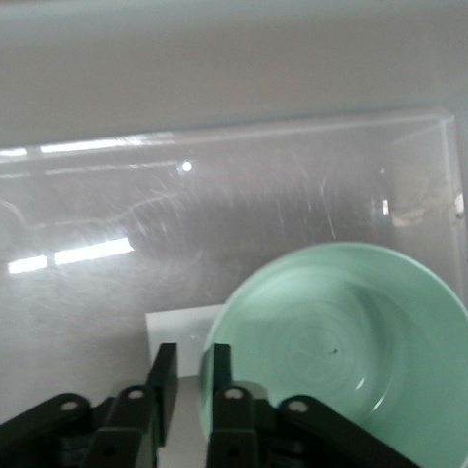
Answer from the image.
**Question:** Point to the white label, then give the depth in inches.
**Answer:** (180, 327), 7.8 inches

